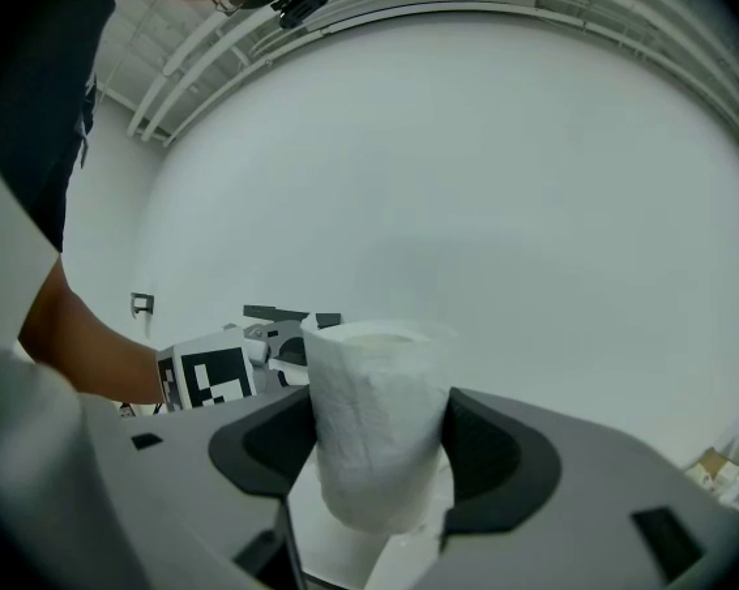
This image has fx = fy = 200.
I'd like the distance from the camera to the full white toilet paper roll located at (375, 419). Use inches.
3.1 in
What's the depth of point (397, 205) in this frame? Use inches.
14.1 in
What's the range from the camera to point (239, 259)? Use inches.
19.4 in
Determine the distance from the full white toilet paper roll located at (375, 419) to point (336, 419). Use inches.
0.7 in
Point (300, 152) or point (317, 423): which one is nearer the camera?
point (317, 423)
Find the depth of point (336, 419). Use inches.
3.2 in
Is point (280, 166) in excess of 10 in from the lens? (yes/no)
yes
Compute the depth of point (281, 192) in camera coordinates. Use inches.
18.3 in
